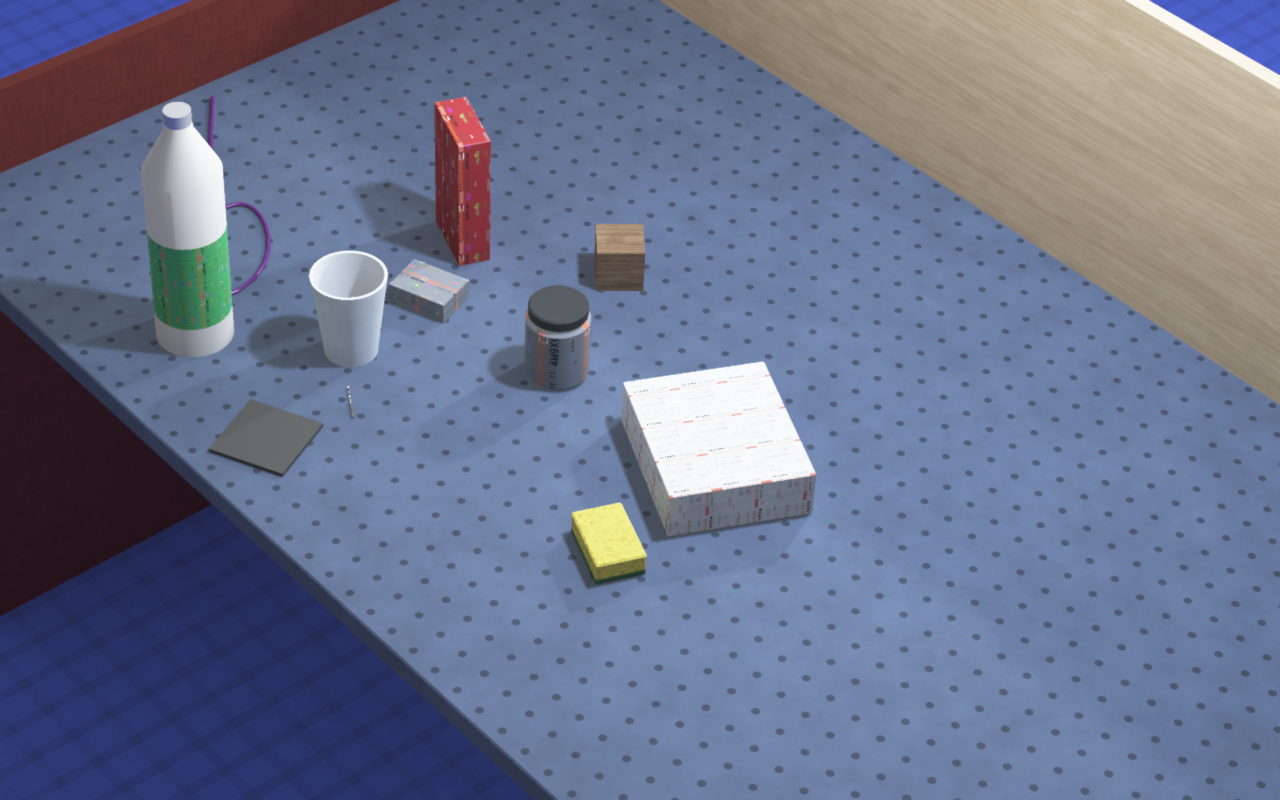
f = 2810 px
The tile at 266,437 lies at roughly 3.1 metres from the camera.
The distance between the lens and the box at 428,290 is 3.2 metres.
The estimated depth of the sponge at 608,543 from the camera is 2.9 metres.
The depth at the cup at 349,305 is 3.1 metres.
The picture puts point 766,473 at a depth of 3.0 metres.
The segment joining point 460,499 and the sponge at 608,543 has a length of 0.2 metres.
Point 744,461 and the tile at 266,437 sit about 0.5 metres from each other.
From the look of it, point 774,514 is 3.0 metres from the camera.
